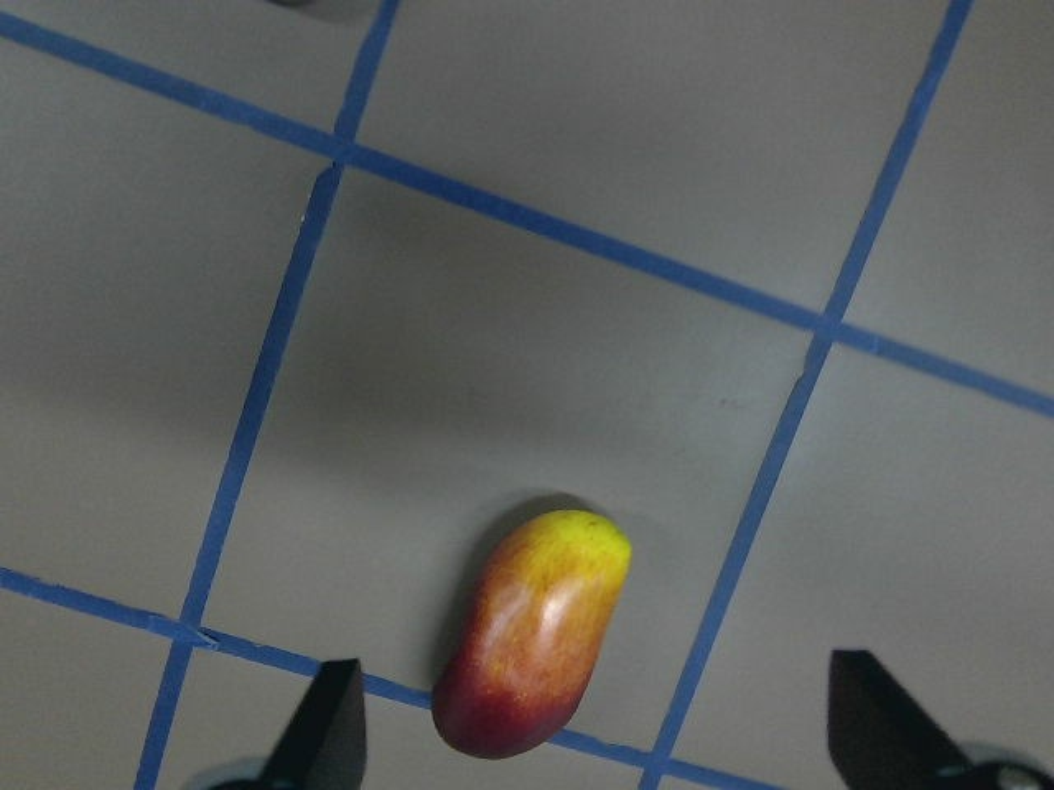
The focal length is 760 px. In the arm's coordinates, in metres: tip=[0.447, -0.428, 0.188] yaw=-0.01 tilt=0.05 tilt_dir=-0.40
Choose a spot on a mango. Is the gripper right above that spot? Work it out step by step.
Mango: pixel (511, 687)
Spot straight below the gripper: (540, 466)
Error right in the image ≈ -0.017 m
Error up in the image ≈ -0.080 m
Image right, in the arm's axes = (cos(yaw), sin(yaw)) = (cos(-0.01), sin(-0.01)) = (1.000, -0.010)
Image up, in the arm's axes = (-sin(yaw), cos(yaw)) = (0.010, 1.000)
Move = error right × image right + error up × image up = -0.017 × (1.000, -0.010) + (-0.080) × (0.010, 1.000) = (-0.018, -0.080) m
Target = tip + move = (0.447, -0.428) + (-0.018, -0.080) = (0.429, -0.508) m
Distance to move = √((-0.018)² + (-0.080)²) = 0.082 m
Lined up (within 0.02 m)? 0.082 ≥ 0.02, so no
